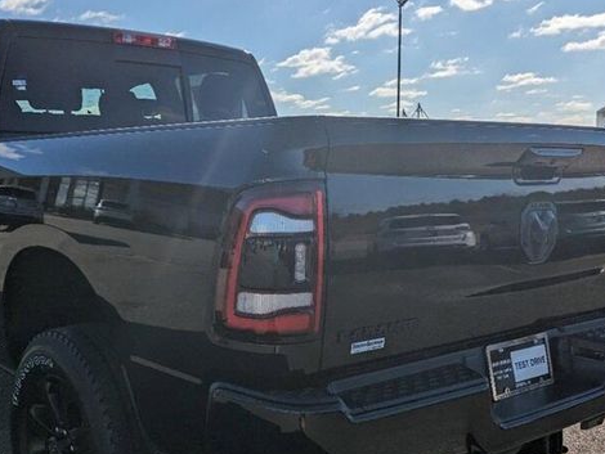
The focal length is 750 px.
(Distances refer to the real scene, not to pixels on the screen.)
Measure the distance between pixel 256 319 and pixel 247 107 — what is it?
278 cm

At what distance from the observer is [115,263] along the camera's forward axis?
2.22 meters

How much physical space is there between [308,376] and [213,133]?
0.70m

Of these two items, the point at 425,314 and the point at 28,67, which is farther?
the point at 28,67

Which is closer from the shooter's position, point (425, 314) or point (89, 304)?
point (425, 314)

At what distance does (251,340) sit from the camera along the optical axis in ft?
6.06

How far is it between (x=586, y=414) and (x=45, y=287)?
1990mm

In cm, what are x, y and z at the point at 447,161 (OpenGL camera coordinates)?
(41, 19, -218)

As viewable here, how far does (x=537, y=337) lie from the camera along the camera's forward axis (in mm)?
2503

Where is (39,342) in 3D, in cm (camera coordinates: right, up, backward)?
(-90, -39, -249)

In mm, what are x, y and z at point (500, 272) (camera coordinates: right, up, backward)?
(608, -141, -2356)

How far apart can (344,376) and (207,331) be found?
380mm

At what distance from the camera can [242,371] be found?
1.87 metres

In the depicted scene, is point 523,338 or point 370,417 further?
point 523,338

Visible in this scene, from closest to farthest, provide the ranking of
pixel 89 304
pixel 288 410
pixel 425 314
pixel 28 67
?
pixel 288 410 → pixel 425 314 → pixel 89 304 → pixel 28 67

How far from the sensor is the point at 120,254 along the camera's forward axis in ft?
7.20

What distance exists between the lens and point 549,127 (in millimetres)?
2528

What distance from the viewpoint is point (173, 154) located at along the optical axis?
6.94ft

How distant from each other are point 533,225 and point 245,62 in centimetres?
254

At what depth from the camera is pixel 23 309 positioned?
295 cm

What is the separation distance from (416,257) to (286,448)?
25.5 inches

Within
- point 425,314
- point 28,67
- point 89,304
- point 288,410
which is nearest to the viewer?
point 288,410

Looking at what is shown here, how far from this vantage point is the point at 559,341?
2.59 metres
